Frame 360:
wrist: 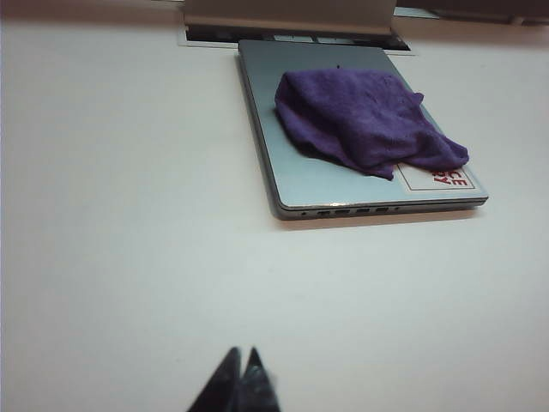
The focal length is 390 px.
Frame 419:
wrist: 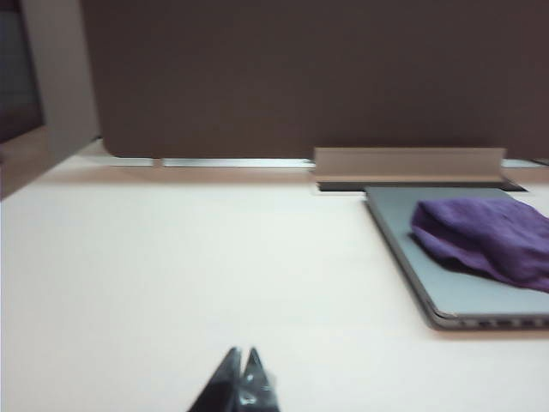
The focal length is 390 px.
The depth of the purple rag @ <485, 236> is seventeen inches.
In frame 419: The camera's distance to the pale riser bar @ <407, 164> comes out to thirty-one inches.
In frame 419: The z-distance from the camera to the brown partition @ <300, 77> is twenty-nine inches.
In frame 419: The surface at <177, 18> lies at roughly twenty-eight inches from the camera.
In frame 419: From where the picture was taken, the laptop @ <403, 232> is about twenty inches away.
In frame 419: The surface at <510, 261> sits sixteen inches from the camera.
